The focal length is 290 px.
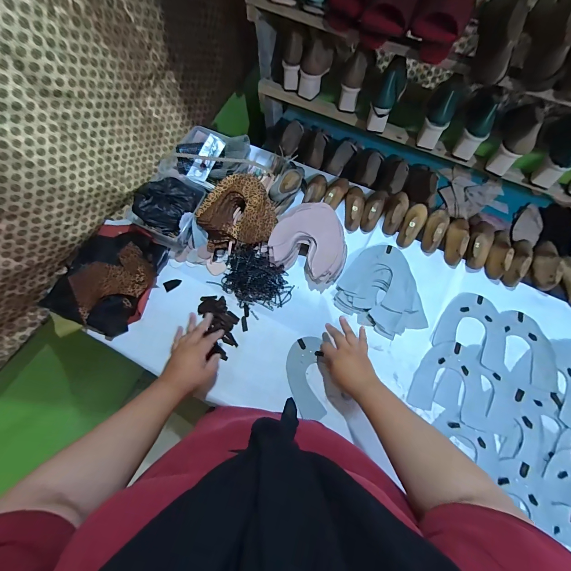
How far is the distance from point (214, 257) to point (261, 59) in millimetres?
605

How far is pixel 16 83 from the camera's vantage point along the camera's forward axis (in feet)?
1.63

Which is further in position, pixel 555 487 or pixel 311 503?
pixel 555 487

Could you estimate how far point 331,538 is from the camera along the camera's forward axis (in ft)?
0.64

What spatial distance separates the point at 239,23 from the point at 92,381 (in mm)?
1295

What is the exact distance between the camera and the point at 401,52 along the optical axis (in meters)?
0.59

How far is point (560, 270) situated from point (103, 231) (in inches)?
44.91

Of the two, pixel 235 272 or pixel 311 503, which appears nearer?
pixel 311 503

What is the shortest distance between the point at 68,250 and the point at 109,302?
206mm

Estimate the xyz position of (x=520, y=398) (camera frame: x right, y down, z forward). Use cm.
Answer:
(49.6, 23.9, 60.7)

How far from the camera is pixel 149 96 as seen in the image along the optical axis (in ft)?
2.44

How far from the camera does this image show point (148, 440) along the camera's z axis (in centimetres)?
46.3

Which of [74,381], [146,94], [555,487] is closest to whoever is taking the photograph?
[555,487]

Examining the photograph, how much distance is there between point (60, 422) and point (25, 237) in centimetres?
70.4

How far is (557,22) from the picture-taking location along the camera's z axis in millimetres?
487

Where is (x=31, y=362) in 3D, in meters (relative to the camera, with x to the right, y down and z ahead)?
(-0.724, 0.218, 0.819)

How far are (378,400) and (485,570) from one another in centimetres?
27.9

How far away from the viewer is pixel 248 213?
2.319ft

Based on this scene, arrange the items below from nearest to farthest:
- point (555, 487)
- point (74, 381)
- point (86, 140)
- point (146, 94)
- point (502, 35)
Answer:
point (502, 35) → point (555, 487) → point (86, 140) → point (146, 94) → point (74, 381)

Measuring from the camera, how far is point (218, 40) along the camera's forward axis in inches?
34.04

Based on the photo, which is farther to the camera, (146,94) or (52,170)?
(146,94)

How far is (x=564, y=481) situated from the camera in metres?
0.54

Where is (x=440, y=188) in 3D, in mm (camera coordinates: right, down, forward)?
(535, -336, 990)
